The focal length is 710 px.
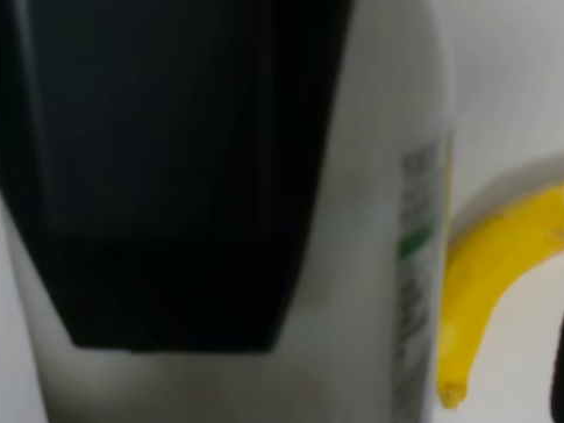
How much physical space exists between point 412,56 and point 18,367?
0.215m

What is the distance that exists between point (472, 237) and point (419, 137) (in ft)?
0.165

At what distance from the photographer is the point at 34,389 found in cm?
31.0

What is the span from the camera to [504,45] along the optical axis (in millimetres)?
309

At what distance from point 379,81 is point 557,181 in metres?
0.088

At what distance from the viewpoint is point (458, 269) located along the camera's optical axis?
0.292 meters

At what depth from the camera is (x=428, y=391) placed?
1.021 ft

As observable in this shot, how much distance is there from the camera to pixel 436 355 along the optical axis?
0.306 m

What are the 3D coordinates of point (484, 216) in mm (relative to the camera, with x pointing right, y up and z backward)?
(88, -2, -305)

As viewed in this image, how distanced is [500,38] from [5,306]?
9.50 inches

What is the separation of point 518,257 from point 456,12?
0.355ft

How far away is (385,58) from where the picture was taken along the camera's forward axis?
30.9 cm

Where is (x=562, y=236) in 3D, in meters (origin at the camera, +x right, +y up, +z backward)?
(0.117, -0.010, -0.292)

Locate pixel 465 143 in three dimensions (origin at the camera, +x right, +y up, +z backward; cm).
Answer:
(8.2, 3.0, -31.4)

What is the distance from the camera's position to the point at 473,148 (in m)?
0.314

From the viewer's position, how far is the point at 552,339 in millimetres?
324

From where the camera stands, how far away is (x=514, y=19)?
307 millimetres

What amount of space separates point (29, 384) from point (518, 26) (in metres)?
0.259
